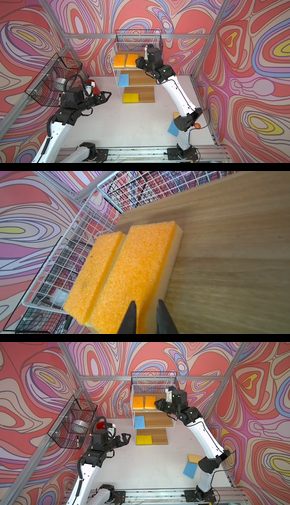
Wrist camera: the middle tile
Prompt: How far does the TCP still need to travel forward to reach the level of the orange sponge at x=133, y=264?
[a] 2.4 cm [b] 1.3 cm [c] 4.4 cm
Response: c

